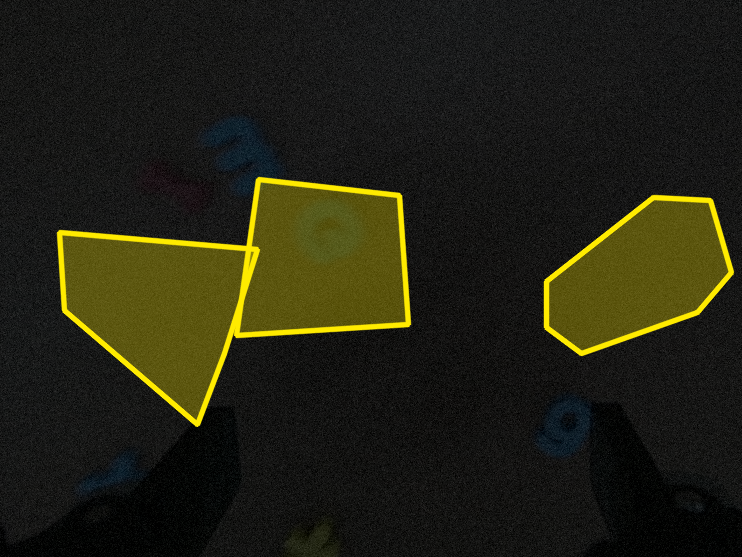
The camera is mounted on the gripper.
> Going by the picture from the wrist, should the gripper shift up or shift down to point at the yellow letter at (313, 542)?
down
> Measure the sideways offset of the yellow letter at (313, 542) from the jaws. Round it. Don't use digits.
left seven centimetres
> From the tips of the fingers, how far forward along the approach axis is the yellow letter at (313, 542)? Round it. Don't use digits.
fifteen centimetres
